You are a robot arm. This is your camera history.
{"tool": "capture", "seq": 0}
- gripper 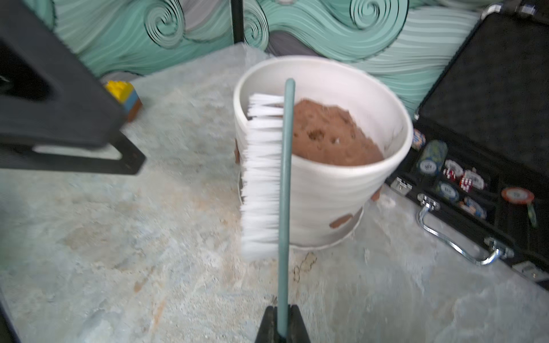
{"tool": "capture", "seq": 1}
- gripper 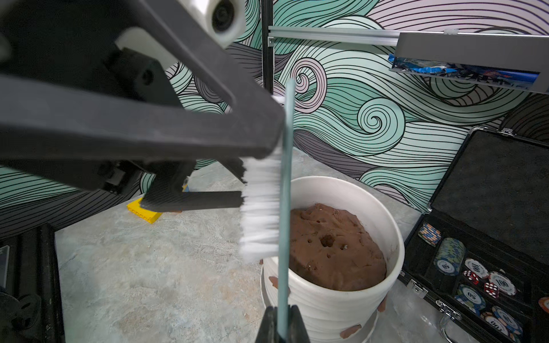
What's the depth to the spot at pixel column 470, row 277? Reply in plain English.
Its depth is about 352mm.
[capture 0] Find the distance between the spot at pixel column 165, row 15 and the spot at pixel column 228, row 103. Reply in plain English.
About 352mm, straight-line.
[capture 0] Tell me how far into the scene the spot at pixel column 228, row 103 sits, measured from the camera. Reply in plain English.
410mm or so.
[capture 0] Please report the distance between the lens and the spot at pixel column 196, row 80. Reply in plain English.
Close to 439mm.
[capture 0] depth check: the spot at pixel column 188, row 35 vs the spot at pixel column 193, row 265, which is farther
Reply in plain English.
The spot at pixel column 188, row 35 lies farther out.
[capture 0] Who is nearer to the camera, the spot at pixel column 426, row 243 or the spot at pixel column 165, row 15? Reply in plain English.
The spot at pixel column 426, row 243, I think.
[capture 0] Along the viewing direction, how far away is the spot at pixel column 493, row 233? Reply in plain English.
Depth: 286mm.
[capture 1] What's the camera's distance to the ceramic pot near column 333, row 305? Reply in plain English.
Roughly 207mm from the viewpoint.
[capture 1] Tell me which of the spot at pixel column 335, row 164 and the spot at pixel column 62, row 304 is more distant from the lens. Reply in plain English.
the spot at pixel column 335, row 164
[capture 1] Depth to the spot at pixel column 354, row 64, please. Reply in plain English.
The depth is 562mm.
